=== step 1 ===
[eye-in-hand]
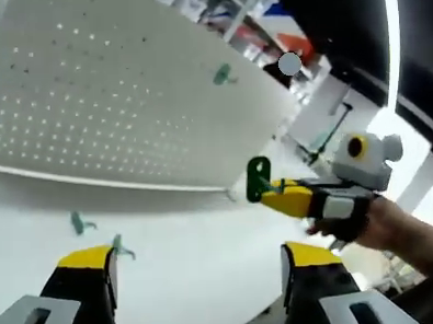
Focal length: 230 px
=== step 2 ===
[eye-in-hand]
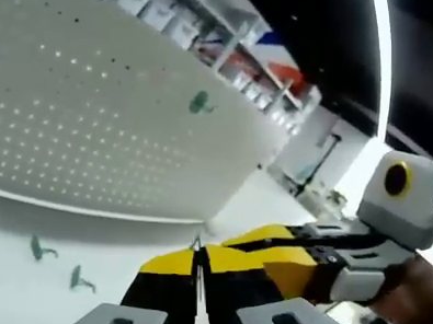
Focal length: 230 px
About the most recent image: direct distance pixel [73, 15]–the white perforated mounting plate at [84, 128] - 174 mm
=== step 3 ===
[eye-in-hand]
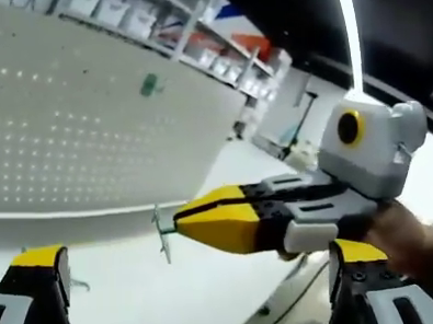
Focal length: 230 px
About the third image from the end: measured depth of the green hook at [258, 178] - 205 mm
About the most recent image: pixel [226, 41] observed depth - 3126 mm
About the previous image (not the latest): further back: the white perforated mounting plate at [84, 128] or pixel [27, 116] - the white perforated mounting plate at [84, 128]
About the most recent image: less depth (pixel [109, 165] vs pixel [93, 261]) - pixel [93, 261]
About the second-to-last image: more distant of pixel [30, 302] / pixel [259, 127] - pixel [259, 127]
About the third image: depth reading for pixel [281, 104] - 5396 mm
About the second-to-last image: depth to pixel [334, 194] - 3874 mm
